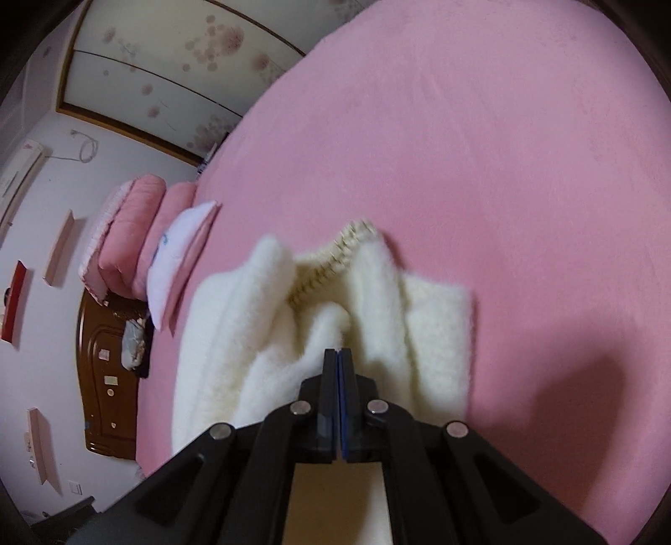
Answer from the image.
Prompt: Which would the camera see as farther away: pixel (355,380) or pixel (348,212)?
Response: Pixel (348,212) sits farther back.

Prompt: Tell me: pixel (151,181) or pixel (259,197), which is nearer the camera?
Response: Pixel (259,197).

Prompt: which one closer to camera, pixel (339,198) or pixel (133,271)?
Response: The nearer one is pixel (339,198).

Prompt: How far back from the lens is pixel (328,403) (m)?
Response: Looks like 0.082 meters.

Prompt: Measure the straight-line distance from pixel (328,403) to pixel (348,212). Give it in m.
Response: ~0.173 meters

